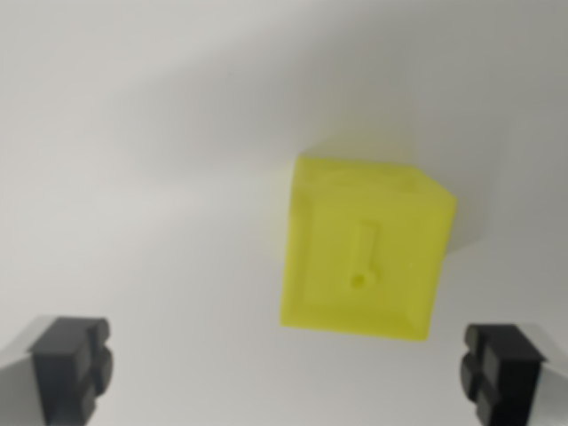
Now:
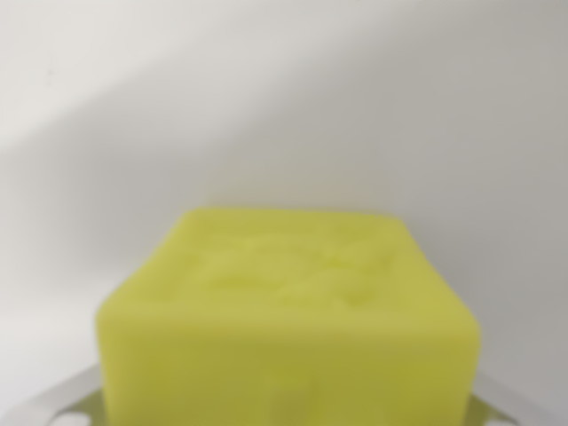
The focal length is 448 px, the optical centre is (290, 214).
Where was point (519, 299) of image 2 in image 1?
[483, 222]
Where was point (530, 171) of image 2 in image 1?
[492, 146]
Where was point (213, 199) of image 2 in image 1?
[312, 151]
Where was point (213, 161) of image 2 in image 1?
[315, 129]
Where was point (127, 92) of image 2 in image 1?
[273, 88]
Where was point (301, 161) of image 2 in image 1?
[364, 132]
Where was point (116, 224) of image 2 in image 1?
[255, 162]
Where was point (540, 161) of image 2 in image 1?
[498, 141]
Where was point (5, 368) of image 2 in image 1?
[174, 248]
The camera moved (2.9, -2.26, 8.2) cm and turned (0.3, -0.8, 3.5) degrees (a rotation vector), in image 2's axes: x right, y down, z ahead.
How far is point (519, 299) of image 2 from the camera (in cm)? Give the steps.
Same point in image 1: (483, 222)
Lens distortion: small
Without the rotation = (483, 222) rotated by (-0.3, 0.8, -3.5) degrees = (491, 212)
Shift in y = 212 - 299 = -87 px
Pixels from centre = 212 - 214 = -2 px
Depth = (focal length * move down - pixels from centre * move ahead) / shift = (448 * (-2.26) - (-2) * 8.2) / (-87) = (-1012.48 - (-16.4)) / (-87) = -996.08 / (-87) = 11.4 cm
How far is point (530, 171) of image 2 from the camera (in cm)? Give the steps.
Same point in image 1: (492, 146)
Lens distortion: small
Without the rotation = (492, 146) rotated by (-0.3, 0.8, -3.5) degrees = (495, 136)
Shift in x = 495 - 530 = -35 px
Pixels from centre = 495 - 290 = 205 px
Depth = (focal length * move right - pixels from centre * move ahead) / shift = (448 * 2.9 - 205 * 8.2) / (-35) = (1299.2 - 1681) / (-35) = -381.8 / (-35) = 10.9 cm
